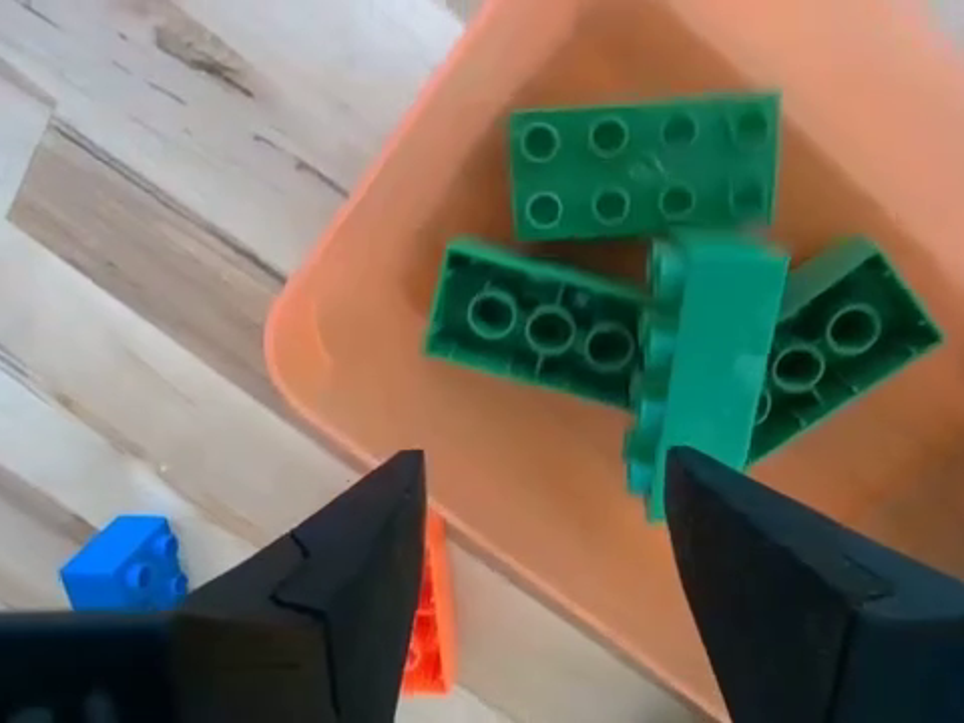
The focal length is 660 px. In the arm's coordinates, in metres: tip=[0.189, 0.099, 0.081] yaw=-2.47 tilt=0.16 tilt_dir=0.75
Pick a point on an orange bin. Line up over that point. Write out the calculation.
Orange bin: pixel (358, 382)
Where the gripper would land: (573, 338)
Offset right in the picture ≈ -0.069 m
Offset up in the picture ≈ -0.026 m
Picture right, in the arm's axes = (cos(yaw), sin(yaw)) = (cos(-2.47), sin(-2.47)) = (-0.783, -0.622)
Picture up, in the arm's axes = (-sin(yaw), cos(yaw)) = (0.622, -0.783)
Move = offset right · picture right + offset up · picture up = -0.069 · (-0.783, -0.622) + (-0.026) · (0.622, -0.783) = (0.038, 0.063) m
Goal = tip + move = (0.189, 0.099) + (0.038, 0.063) = (0.227, 0.162) m
Length of the move = √(0.038² + 0.063²) = 0.074 m
Already lined up (within 0.02 m)? 0.074 ≥ 0.02, so no
